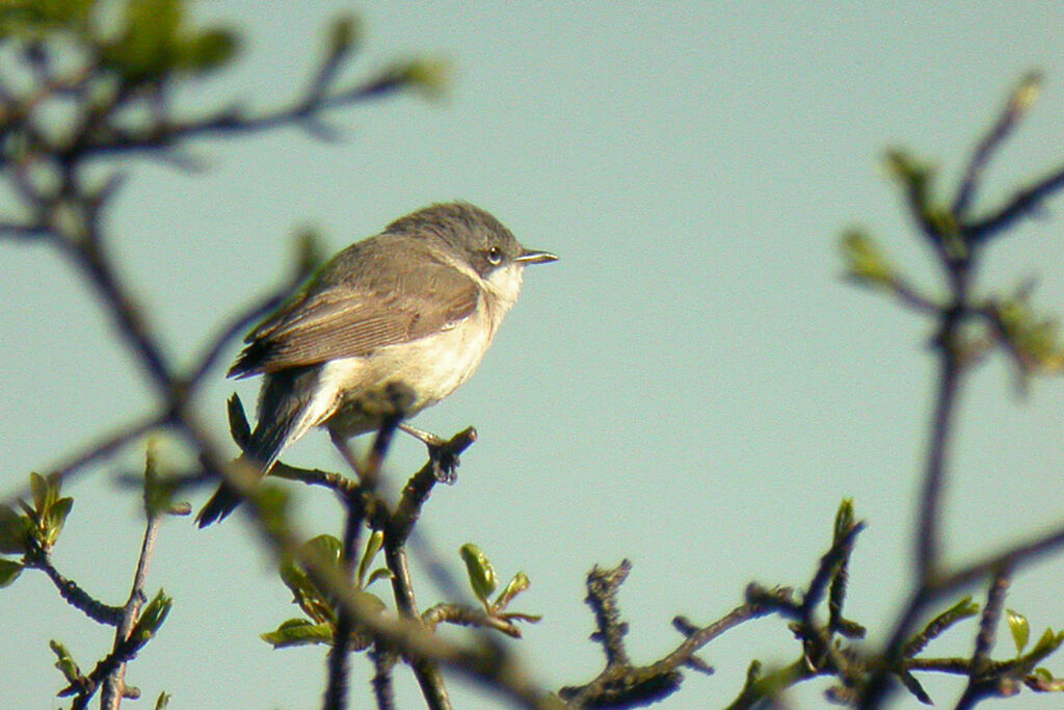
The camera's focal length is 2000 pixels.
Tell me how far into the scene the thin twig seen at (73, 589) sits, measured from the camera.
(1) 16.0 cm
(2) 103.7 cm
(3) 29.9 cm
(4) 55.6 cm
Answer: 4
